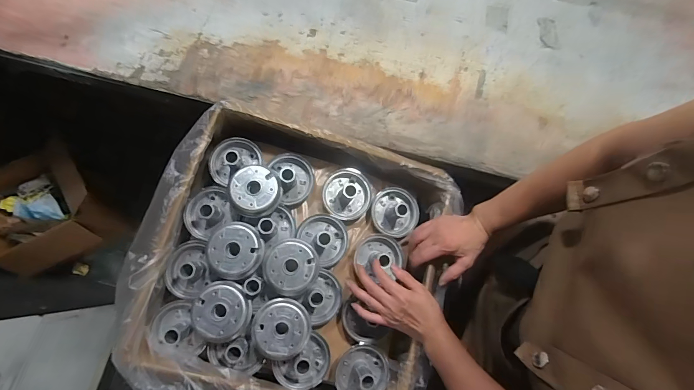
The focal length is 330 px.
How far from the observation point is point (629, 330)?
0.765 ft

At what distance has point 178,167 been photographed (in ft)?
1.743

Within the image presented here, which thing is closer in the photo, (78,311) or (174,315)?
(174,315)

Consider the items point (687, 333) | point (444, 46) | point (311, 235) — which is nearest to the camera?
point (687, 333)

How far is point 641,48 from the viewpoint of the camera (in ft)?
2.335

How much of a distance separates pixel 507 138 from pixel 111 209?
1.312m

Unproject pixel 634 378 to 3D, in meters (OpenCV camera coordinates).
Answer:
(0.185, 0.118, 0.216)

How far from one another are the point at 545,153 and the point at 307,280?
0.502 m

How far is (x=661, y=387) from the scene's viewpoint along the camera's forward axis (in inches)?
7.83

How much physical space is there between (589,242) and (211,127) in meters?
0.531

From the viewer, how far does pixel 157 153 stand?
1.503 meters

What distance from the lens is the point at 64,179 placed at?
1.045 meters

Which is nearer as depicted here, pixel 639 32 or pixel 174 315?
pixel 174 315

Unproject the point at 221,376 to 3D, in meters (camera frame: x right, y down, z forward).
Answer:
(-0.185, 0.267, 0.493)

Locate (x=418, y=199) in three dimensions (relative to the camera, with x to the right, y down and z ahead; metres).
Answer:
(0.146, 0.009, 0.687)

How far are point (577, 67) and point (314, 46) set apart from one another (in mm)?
543

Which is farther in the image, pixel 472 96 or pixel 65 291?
pixel 65 291

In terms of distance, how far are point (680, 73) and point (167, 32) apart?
1054 millimetres

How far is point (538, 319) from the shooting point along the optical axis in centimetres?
33.1

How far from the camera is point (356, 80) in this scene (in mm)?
648

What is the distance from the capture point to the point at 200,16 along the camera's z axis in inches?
26.28

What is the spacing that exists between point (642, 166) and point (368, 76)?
1.557 ft

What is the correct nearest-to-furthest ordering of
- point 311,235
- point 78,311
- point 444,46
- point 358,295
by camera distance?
point 358,295
point 311,235
point 444,46
point 78,311
